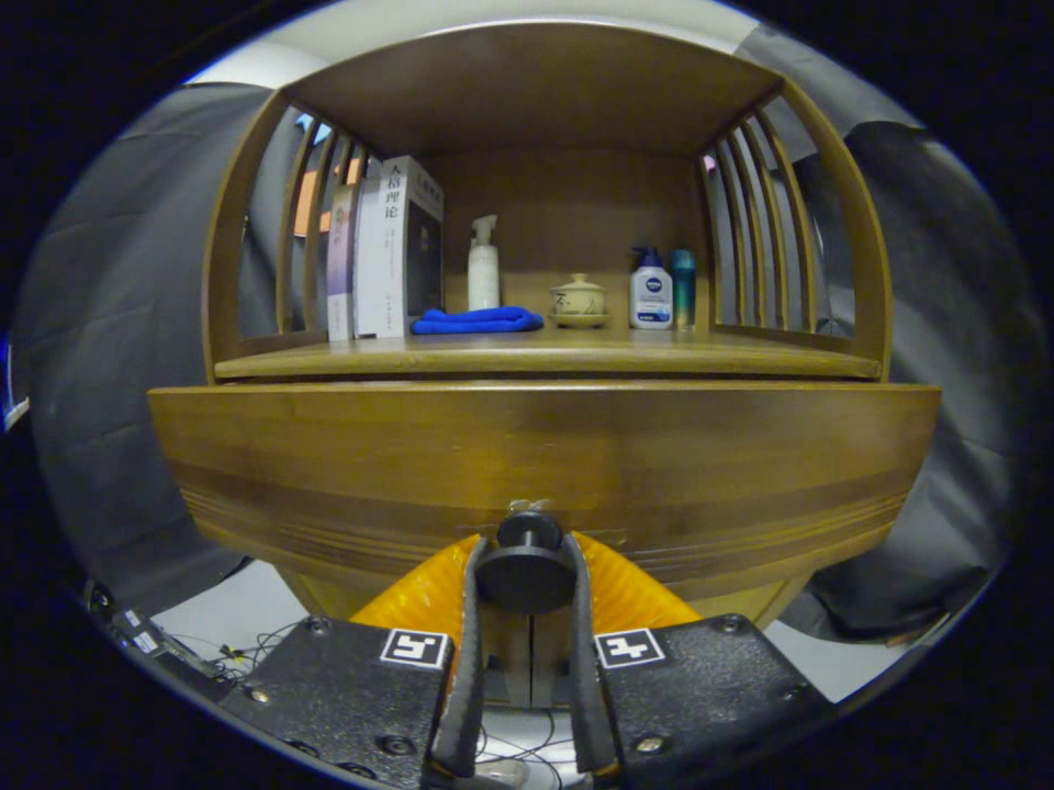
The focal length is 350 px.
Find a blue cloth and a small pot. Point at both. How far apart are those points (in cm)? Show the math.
Blue cloth: pixel (501, 319), depth ≈ 38.5 cm
Small pot: pixel (579, 297), depth ≈ 43.3 cm
Gap in the image plane ≈ 10.6 cm
Depth gap = 43.3 − 38.5 = 4.8 cm
Distance = √(gap in the image plane² + depth gap²) = √(10.6² + 4.8²) = 11.6 cm
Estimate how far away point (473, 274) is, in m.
0.463
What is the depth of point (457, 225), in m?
0.484
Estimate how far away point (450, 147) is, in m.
0.419
